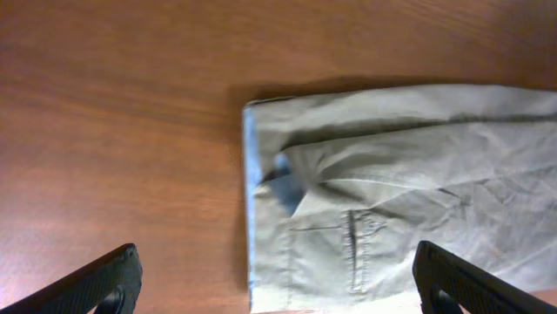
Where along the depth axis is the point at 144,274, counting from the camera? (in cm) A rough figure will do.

Estimated at 27 centimeters.

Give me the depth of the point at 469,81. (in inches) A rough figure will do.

14 inches or so.

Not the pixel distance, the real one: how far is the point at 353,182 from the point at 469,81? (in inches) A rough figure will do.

About 8 inches, straight-line.

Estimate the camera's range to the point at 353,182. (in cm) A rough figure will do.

30 centimeters from the camera.

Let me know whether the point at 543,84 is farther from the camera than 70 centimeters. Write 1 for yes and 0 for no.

0

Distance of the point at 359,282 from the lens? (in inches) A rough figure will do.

The point at 359,282 sits about 12 inches away.

